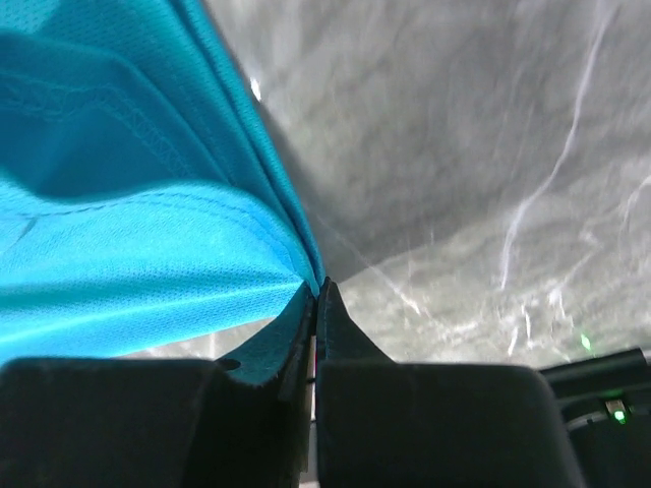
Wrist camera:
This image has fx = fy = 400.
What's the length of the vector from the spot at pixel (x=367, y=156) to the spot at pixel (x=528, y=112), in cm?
4.3 centimetres
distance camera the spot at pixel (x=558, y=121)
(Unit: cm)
10.3 centimetres
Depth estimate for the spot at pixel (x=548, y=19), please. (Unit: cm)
8.6 centimetres
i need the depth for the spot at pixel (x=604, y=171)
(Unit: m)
0.114 metres
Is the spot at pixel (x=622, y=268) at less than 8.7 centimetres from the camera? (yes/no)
no
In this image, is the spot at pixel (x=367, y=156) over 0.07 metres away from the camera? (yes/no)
yes
